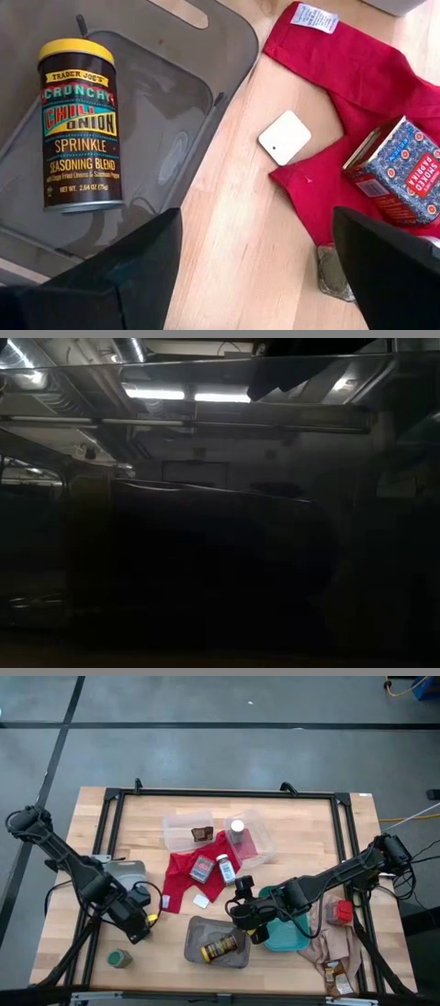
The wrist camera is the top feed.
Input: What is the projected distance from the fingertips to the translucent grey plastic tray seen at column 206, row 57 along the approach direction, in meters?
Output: Something like 0.210 meters.
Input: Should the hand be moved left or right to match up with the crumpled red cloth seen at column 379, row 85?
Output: Right!
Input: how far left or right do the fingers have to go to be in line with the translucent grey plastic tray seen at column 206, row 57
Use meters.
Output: 0.029 meters left, more or less.
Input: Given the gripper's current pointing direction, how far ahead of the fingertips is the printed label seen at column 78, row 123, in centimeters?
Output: Roughly 9.2 centimeters.
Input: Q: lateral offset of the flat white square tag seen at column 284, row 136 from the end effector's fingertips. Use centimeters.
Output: My estimate is 4.4 centimeters right.
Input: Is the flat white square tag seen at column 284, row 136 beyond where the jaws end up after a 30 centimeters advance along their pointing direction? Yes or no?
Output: No
